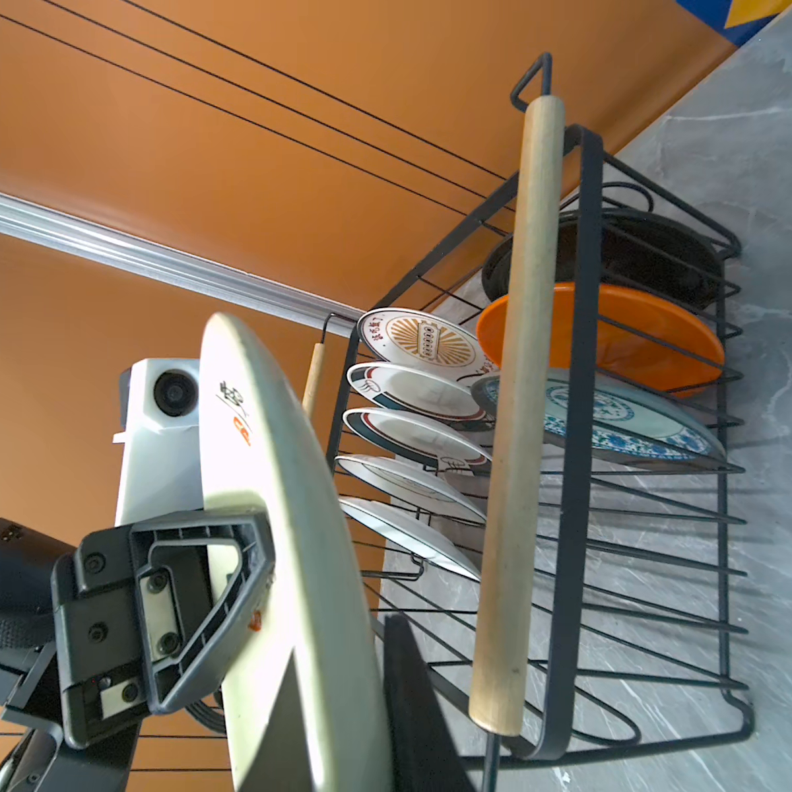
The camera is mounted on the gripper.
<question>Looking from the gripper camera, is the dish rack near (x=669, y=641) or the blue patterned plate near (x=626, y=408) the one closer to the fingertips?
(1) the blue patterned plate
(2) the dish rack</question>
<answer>1</answer>
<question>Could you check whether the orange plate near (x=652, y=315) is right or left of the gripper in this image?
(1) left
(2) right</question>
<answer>2</answer>
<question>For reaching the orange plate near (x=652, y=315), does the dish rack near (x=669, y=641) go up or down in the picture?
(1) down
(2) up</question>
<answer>2</answer>
